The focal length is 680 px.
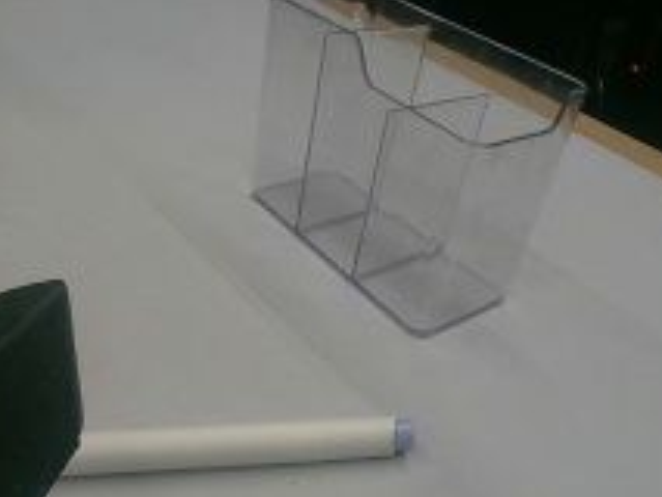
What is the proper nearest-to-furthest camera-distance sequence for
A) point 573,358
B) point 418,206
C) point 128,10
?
point 418,206 < point 573,358 < point 128,10

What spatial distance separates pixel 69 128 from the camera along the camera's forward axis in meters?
0.372

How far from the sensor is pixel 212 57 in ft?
1.660

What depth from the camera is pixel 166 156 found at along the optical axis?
36.4 cm

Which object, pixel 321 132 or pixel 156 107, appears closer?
pixel 321 132

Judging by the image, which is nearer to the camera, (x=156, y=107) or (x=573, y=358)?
(x=573, y=358)

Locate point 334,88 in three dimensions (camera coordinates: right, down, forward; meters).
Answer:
(0.001, -0.064, 0.273)

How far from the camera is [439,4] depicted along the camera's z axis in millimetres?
1726

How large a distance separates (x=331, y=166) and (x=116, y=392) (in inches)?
5.01

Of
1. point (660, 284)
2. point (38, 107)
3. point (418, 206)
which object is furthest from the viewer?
point (38, 107)

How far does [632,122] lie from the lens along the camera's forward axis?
2222 mm

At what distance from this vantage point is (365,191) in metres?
0.274

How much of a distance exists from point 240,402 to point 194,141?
0.200 m

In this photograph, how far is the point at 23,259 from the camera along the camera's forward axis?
271 millimetres

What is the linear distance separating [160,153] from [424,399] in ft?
0.676

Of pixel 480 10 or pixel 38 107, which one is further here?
pixel 480 10

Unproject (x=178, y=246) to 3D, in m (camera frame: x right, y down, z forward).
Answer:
(-0.067, -0.001, 0.297)

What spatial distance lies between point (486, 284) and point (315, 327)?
0.074 m

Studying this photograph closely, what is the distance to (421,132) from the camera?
240 mm

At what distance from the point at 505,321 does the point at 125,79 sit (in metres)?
0.295

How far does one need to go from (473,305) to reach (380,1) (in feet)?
0.481

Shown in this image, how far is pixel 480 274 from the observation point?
0.896 feet

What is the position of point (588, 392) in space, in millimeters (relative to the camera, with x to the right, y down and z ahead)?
(101, 57, 264)
